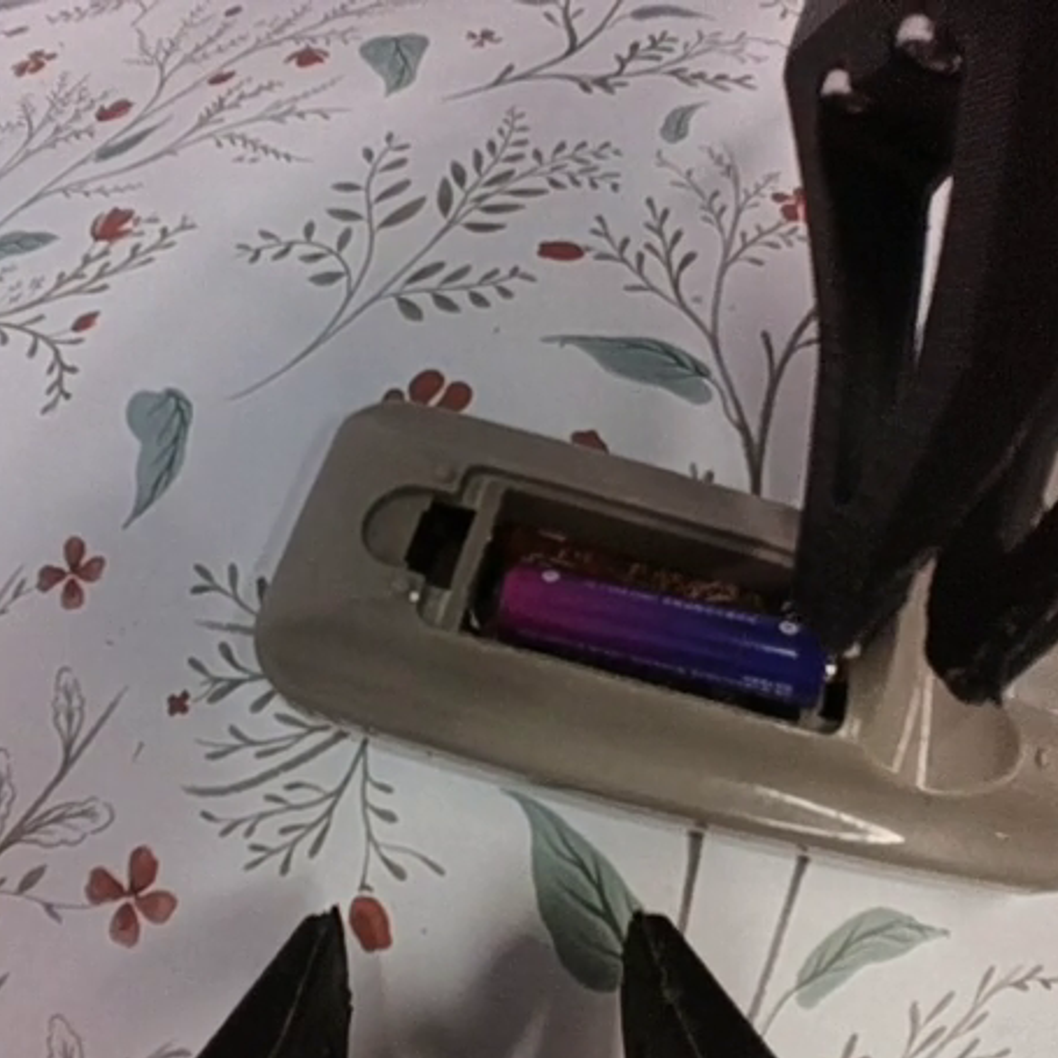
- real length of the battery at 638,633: 43 mm
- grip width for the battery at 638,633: 11 mm
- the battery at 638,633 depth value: 96 mm
